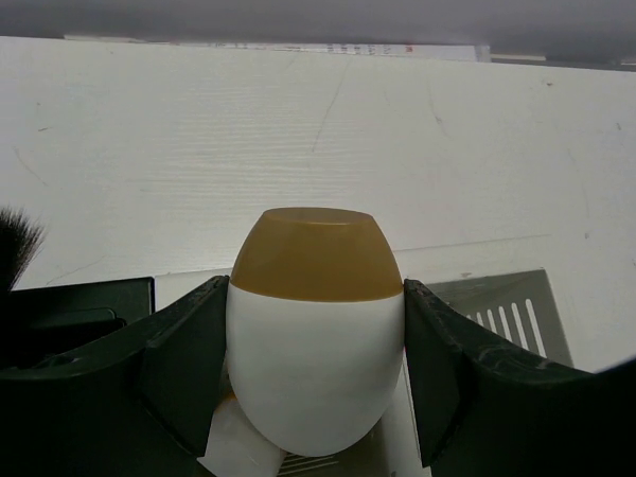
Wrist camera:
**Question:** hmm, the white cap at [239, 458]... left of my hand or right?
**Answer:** Left for the white cap at [239, 458].

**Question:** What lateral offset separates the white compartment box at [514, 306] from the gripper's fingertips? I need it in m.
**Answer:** About 0.103m right, I think.

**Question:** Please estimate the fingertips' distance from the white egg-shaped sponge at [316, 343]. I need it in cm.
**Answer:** Something like 3.2cm.

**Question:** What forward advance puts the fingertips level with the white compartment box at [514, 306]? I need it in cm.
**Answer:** About 3.2cm, forward only.

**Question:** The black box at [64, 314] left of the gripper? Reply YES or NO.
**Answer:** YES

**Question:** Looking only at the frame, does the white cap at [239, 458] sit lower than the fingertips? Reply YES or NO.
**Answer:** YES.

